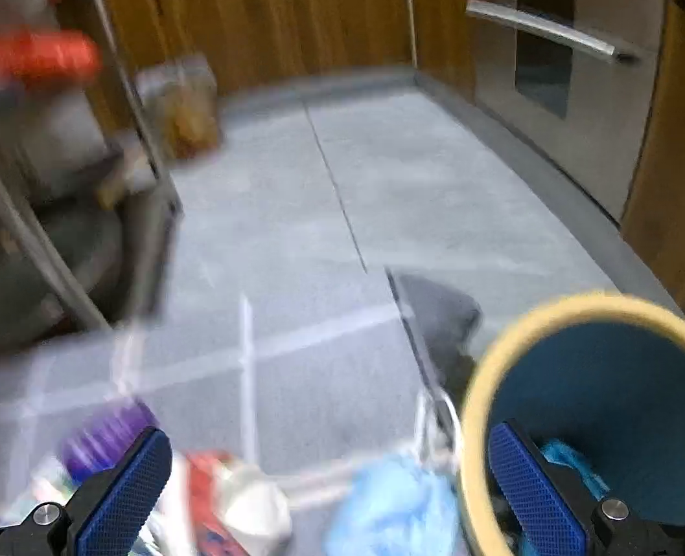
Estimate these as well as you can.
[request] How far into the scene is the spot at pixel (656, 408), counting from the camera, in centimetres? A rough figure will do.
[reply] Estimated at 27 cm.
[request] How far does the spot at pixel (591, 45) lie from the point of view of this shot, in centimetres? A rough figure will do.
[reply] I'd say 44 cm.
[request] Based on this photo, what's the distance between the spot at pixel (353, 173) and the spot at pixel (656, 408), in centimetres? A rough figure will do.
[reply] It's about 85 cm.
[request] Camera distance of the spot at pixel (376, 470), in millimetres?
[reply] About 225 mm.
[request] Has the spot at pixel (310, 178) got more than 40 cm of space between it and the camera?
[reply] yes
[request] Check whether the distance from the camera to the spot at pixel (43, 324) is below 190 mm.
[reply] no
